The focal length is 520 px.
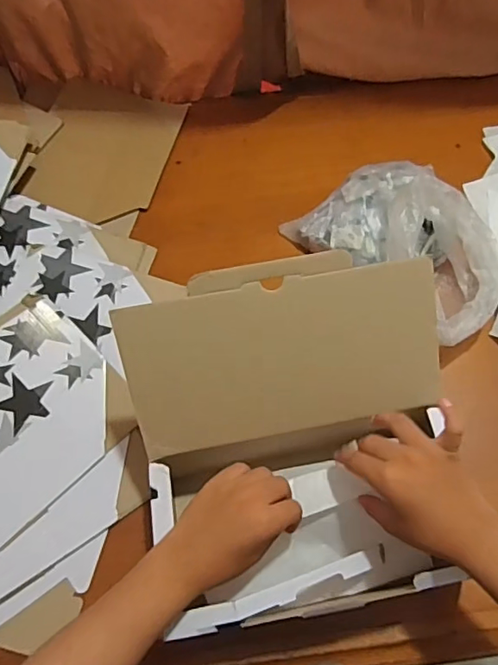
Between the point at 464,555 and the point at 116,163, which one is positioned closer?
the point at 464,555

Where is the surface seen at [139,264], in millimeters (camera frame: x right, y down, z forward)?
(-143, -89, 692)

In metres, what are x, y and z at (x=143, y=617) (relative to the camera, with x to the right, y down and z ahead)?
(-0.077, 0.209, 0.390)

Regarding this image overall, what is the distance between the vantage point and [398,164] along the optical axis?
0.668 m

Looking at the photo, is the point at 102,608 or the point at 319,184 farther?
the point at 319,184

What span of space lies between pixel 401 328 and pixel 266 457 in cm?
17.1

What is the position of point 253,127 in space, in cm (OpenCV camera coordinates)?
(0.7, -31.9, 80.7)

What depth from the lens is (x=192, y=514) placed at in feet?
1.421

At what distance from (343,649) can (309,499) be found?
5.87 inches

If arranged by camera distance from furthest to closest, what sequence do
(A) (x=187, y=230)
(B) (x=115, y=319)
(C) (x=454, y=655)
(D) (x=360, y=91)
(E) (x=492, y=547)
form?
(D) (x=360, y=91) > (A) (x=187, y=230) > (C) (x=454, y=655) > (B) (x=115, y=319) > (E) (x=492, y=547)

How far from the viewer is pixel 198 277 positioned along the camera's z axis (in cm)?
43.9

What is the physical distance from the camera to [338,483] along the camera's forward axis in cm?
49.1

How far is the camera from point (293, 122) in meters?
0.808

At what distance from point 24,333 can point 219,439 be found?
27.1cm

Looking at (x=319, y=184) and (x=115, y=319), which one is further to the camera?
(x=319, y=184)

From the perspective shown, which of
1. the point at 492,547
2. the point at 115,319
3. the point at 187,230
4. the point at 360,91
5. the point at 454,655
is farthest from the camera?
the point at 360,91

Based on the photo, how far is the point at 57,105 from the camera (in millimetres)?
800

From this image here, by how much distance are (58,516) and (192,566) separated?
0.700 feet

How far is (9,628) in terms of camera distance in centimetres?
53.8

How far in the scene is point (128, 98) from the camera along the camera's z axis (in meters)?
0.833

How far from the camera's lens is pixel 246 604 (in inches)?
16.95

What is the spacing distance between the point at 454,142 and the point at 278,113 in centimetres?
27.2

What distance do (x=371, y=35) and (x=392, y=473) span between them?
2.120 ft
